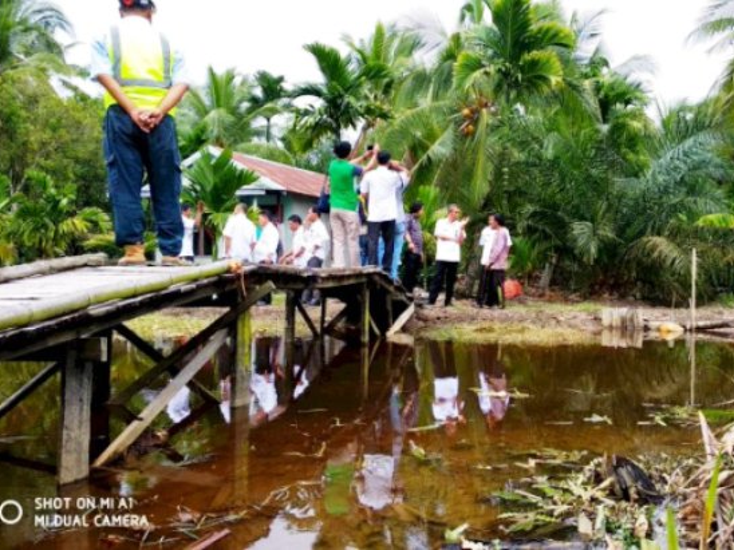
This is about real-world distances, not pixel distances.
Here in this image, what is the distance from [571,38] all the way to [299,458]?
14.2 m

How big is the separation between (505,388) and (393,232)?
3480 millimetres

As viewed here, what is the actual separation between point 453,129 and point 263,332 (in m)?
8.22

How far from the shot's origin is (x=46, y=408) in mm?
6504

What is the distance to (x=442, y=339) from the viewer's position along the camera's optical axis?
11.5 metres

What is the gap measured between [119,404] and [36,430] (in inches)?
43.0

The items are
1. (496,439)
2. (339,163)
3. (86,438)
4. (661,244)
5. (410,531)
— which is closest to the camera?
(410,531)

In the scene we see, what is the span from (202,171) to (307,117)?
208 inches

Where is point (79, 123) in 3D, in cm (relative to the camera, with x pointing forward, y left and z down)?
(2027, 774, -408)

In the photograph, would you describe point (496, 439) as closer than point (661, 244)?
Yes

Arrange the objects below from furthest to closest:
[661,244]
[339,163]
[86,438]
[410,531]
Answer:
[661,244], [339,163], [86,438], [410,531]

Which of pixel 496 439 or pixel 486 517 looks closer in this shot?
pixel 486 517

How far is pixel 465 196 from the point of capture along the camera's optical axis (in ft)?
57.5

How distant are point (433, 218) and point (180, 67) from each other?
13.0 metres

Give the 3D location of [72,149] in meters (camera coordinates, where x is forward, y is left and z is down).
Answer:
(19.98, 7.80, -3.34)

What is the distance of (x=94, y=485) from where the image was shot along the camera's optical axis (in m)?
4.29

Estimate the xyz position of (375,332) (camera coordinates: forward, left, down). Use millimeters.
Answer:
(11874, -139, 913)

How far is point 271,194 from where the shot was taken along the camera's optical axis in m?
20.3

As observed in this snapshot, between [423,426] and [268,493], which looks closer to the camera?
[268,493]

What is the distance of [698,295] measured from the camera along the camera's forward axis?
16456mm

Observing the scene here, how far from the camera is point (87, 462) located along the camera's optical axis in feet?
14.3

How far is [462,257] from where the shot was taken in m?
18.4

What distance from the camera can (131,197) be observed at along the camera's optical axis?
16.6 feet
